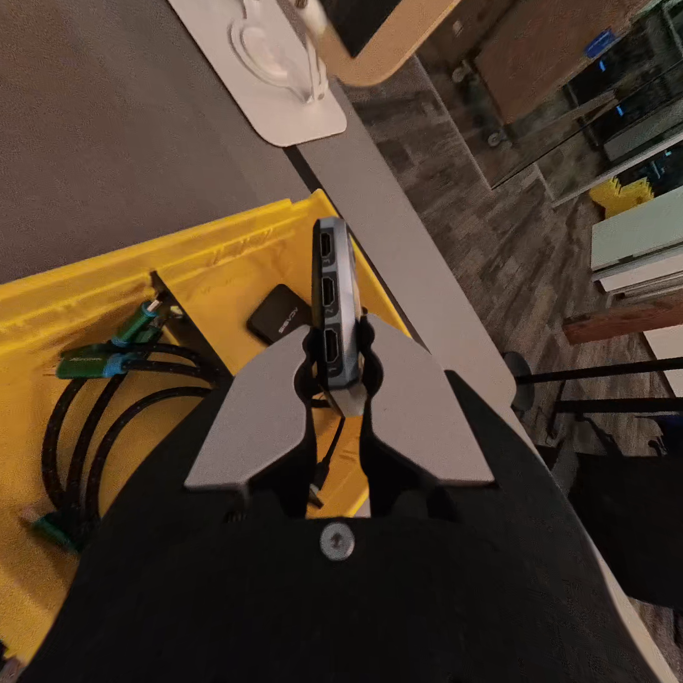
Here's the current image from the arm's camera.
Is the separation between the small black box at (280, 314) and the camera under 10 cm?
no
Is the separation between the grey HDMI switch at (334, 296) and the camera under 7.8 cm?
no
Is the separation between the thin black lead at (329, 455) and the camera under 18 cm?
no
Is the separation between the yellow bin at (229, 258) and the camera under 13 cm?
no
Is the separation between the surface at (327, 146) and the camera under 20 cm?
no
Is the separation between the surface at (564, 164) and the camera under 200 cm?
no
